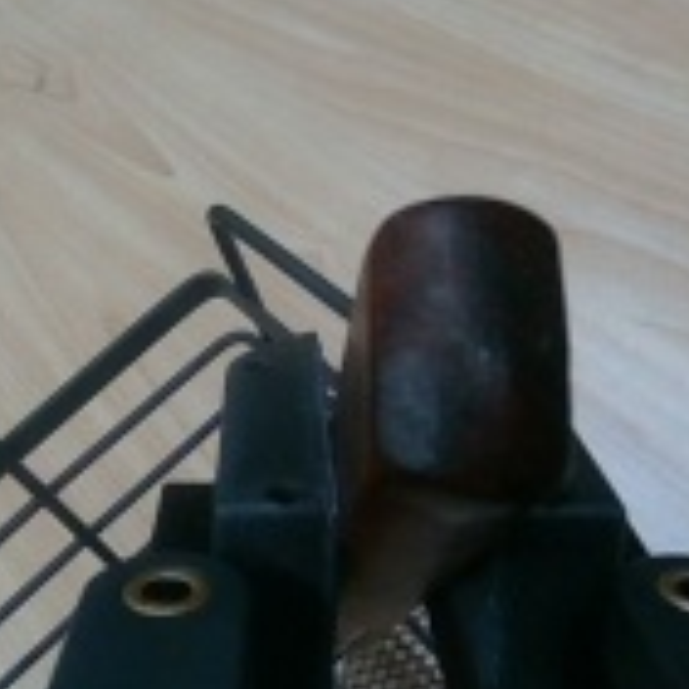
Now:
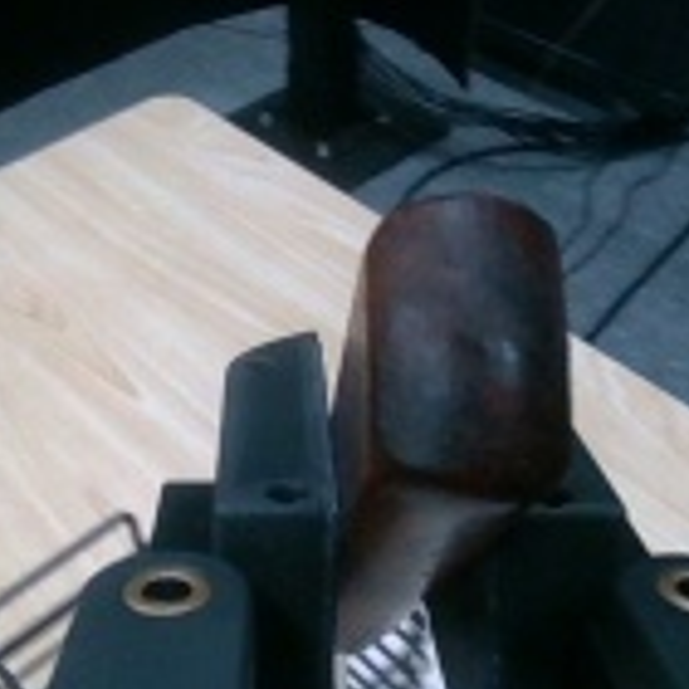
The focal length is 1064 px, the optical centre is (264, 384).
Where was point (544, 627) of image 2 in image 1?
on the gripper
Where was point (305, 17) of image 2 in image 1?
out of view
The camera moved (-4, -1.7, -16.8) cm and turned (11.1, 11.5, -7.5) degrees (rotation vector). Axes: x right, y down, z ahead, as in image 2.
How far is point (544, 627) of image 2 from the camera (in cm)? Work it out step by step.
Same point in image 1: it moves with the camera, so can't triangulate
Depth ≈ 8.0 cm
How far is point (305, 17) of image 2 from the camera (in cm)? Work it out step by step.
Same point in image 1: out of view, so can't triangulate
Depth ≈ 157.7 cm
